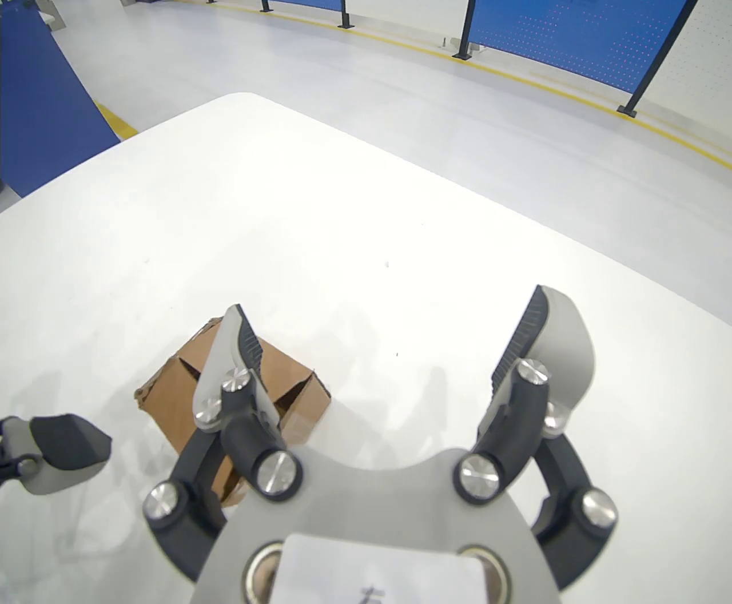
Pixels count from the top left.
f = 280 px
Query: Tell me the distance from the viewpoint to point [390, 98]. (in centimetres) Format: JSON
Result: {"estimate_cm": 200.3}
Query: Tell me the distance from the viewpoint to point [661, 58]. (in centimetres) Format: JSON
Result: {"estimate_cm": 166.3}
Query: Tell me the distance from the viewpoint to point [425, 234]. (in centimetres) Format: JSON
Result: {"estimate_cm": 34.8}
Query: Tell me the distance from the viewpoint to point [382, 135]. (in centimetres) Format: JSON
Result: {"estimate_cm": 171.3}
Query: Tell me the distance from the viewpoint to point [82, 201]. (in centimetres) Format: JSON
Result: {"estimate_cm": 36.1}
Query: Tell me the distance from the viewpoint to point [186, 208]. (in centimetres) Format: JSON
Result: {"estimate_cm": 35.9}
